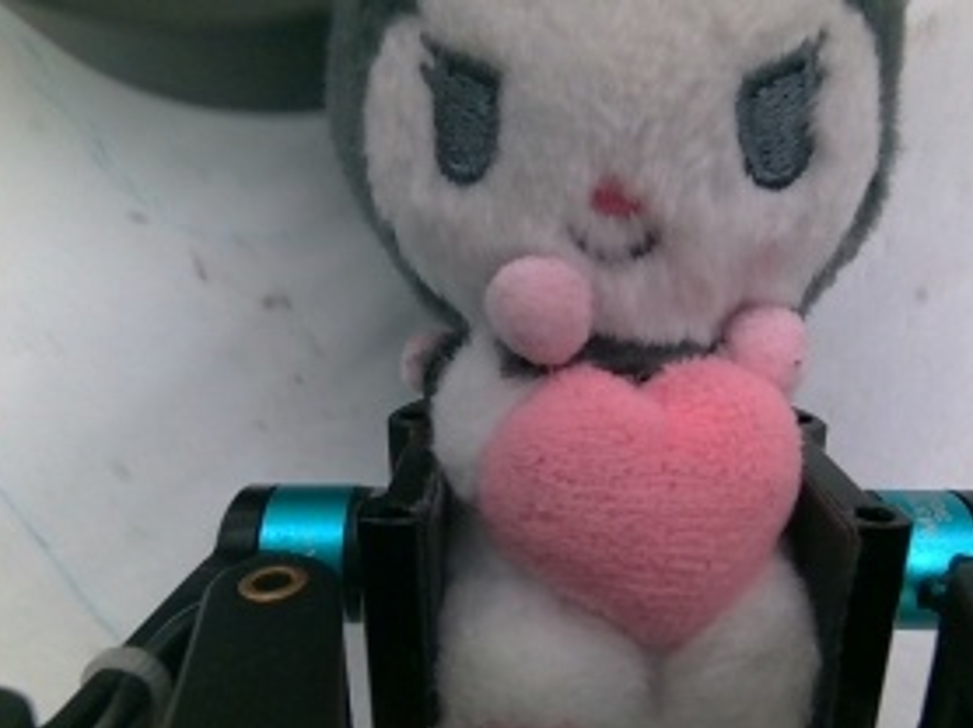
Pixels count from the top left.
Operator: What's the minimum gripper opening that fits around the big pink heart (centimeters)?
Robot: 2.2 cm.
